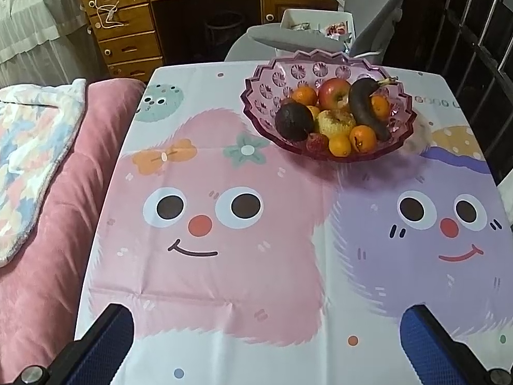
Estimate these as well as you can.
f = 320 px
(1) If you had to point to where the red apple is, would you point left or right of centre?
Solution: Right
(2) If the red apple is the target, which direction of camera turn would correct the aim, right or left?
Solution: Right
